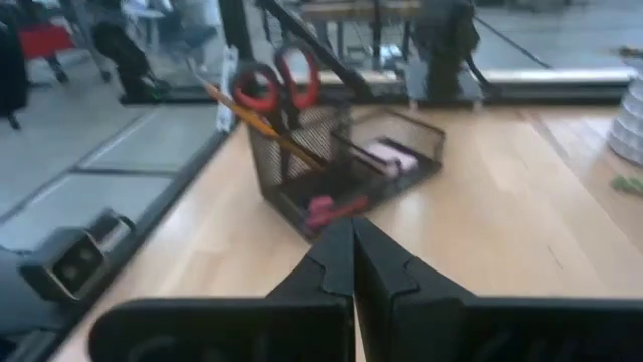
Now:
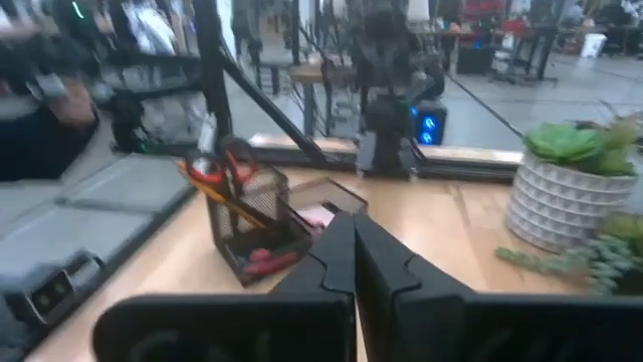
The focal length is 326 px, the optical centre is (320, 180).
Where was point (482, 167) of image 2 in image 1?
[559, 88]
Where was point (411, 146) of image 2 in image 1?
[470, 69]
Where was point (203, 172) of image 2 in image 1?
[251, 95]
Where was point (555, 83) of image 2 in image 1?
[582, 8]
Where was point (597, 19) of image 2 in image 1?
out of view
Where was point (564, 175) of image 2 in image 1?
out of view
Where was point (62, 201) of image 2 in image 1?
[77, 168]
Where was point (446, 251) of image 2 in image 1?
[547, 186]
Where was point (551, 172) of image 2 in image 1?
out of view
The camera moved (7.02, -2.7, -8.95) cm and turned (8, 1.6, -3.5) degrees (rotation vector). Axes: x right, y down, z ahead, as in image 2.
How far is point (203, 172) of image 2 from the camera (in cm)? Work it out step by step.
Match in image 1: (251, 95)
Lens distortion: small
Corrected for the turn = (251, 95) rotated by (-8, -1.6, 3.5) degrees = (247, 138)
Parallax in x = 247 - 203 = 44 px
Pixels from centre = 247 - 320 = -73 px
Depth = (focal length × move right - pixels from centre × move ahead) / parallax = (326 × 7.02 - (-73) × (-8.95)) / 44 = (2288.52 - 653.35) / 44 = 1635.17 / 44 = 37.2 cm
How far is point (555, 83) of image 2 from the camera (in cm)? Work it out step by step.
Match in image 1: (582, 8)
Lens distortion: small
Corrected for the turn = (582, 8) rotated by (-8, -1.6, 3.5) degrees = (561, 80)
Parallax in x = 561 - 555 = 6 px, too small to triangulate
Depth by eye ≈ 474.8 cm
